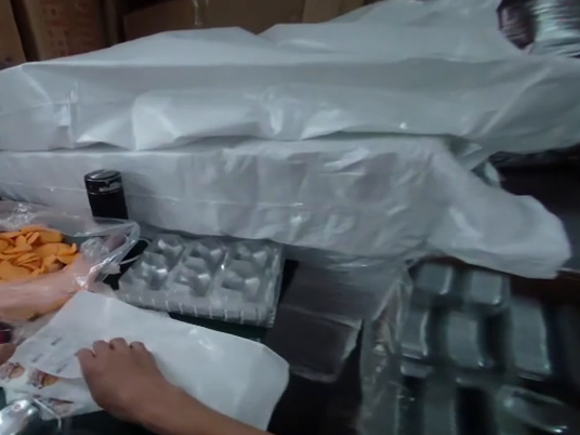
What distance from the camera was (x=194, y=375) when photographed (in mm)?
364

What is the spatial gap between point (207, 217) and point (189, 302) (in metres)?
0.197

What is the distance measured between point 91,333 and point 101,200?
29.3 centimetres

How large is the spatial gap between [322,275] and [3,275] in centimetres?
54.9

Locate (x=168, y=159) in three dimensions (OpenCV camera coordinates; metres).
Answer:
(-0.167, -0.125, 0.526)

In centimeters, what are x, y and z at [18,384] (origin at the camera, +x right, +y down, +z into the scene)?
(-28.6, 26.4, 29.3)

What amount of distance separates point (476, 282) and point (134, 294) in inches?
38.78

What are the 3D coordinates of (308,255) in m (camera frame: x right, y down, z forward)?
(0.029, 0.080, 0.636)

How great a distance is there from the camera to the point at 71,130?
1.731ft

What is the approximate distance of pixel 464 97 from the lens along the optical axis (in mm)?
493

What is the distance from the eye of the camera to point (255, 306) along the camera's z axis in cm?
46.1

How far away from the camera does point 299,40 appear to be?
2.285ft

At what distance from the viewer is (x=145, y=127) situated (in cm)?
53.9

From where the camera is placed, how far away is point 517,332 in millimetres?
1148

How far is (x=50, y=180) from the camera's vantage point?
2.030 ft

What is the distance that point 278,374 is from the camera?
0.417 metres
